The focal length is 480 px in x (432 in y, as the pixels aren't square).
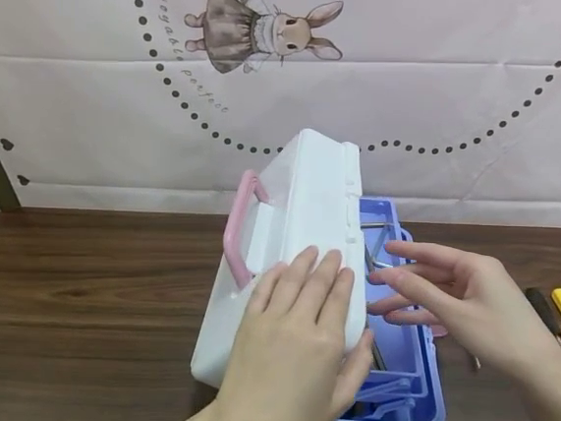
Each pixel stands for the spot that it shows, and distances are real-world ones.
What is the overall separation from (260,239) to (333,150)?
12.2 centimetres

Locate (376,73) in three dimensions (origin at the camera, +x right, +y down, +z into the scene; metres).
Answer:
(0.114, -0.181, 0.566)

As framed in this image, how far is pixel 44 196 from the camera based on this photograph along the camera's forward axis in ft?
2.29

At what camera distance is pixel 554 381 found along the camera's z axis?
26.4 cm

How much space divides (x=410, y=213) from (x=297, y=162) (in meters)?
0.31

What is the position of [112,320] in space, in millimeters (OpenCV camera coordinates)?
(-188, 138, 539)

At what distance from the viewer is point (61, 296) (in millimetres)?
572

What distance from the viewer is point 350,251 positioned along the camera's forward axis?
13.56 inches

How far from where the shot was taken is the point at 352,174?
1.417ft

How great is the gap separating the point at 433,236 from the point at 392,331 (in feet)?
1.04

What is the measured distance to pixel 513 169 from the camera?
0.64 metres

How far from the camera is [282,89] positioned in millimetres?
577

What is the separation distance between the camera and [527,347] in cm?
26.8

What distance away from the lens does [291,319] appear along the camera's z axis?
0.873 feet

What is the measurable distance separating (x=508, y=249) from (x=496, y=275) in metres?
0.40

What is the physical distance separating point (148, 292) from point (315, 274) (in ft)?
1.11

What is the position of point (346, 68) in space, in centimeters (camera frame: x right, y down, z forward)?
(7.8, -18.5, 56.1)
